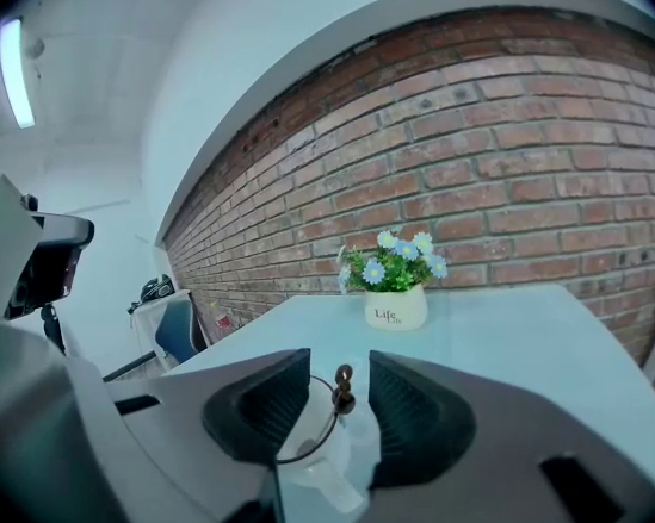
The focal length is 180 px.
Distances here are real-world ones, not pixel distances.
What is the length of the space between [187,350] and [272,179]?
0.809 metres

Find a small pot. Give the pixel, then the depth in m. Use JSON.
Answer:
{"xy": [396, 307], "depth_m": 0.290}

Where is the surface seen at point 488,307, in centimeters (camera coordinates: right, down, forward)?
(31.3, 9.0, 26.9)

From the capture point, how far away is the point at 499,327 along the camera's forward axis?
216mm

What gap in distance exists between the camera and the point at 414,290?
285 millimetres

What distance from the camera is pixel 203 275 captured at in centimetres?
123.9

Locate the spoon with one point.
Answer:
(341,384)

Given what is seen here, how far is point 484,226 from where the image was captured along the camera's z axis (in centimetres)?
30.2

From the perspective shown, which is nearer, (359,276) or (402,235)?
(359,276)

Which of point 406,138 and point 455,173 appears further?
point 406,138

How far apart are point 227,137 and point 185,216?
929 millimetres

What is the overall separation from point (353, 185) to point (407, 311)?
337 millimetres

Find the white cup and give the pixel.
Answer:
(316,459)

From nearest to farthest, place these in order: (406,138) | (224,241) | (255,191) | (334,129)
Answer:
(406,138)
(334,129)
(255,191)
(224,241)

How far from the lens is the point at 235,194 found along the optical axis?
743mm

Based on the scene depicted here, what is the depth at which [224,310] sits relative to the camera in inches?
45.95

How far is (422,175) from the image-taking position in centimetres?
35.0

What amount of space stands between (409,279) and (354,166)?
0.327 m

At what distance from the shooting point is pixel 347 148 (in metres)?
0.427

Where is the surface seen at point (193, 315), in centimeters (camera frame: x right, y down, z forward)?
(-62.7, 24.6, 71.9)
